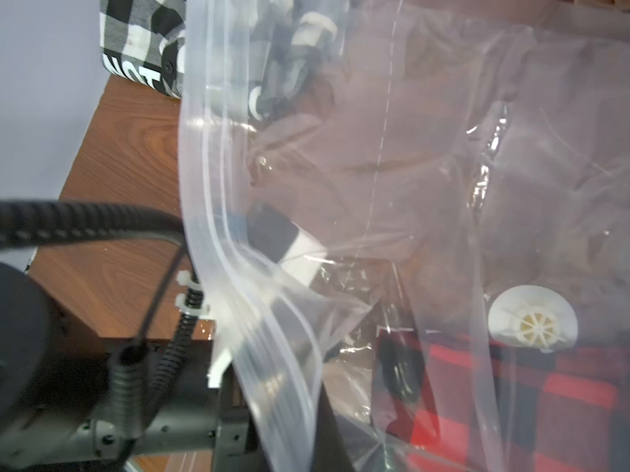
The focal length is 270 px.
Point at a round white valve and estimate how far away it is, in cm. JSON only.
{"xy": [532, 316], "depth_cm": 21.4}
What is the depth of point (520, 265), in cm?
22.6
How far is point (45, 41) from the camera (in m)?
0.42
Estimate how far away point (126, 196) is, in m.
0.40
